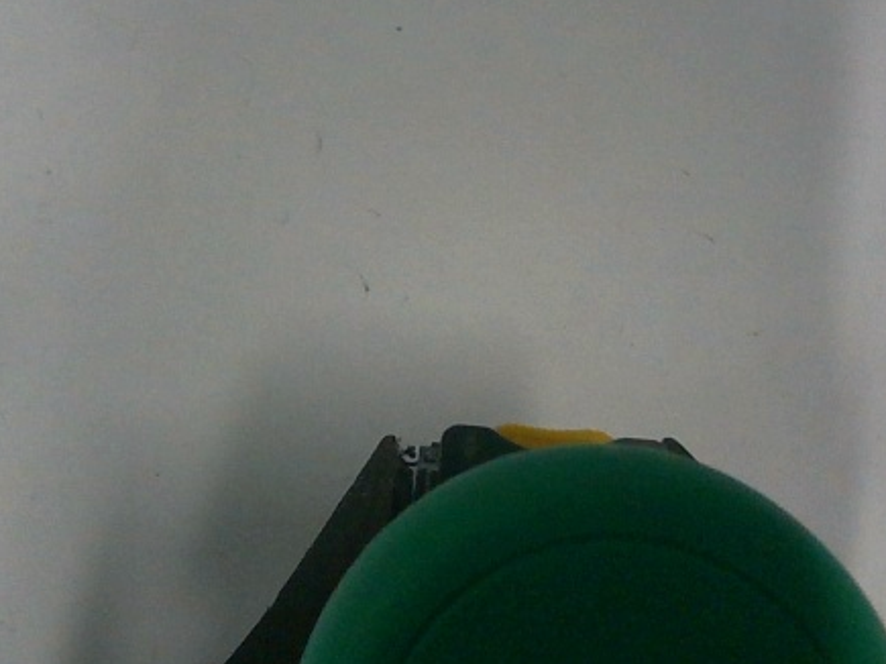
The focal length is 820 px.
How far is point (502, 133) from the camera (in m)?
0.13
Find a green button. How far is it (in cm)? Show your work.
Location: (601, 610)
Edge pixels: (330, 597), (866, 597)
Size in pixels = 866 - 330 = 536 px
Real size ~ 4.2 cm
Depth = focal length * real size / size in pixels = 820 * 4.2 / 536 = 6.4 cm
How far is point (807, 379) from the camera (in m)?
0.13
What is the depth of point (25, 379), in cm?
12.0
